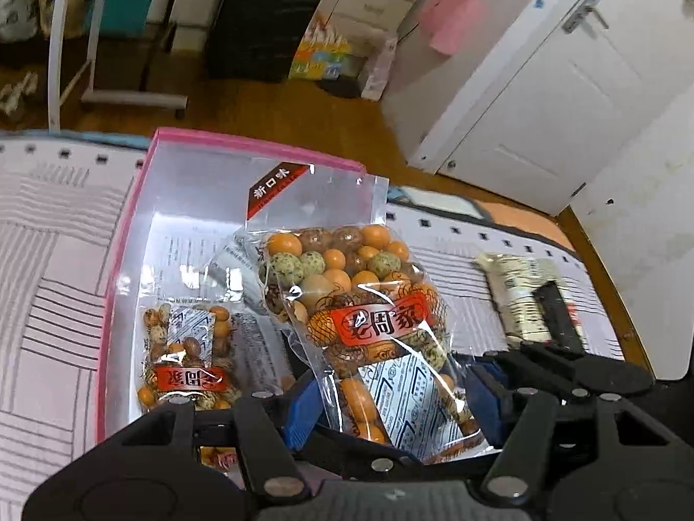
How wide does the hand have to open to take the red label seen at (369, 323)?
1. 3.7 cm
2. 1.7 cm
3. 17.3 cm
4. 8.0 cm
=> 2
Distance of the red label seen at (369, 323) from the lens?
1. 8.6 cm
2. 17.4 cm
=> 2
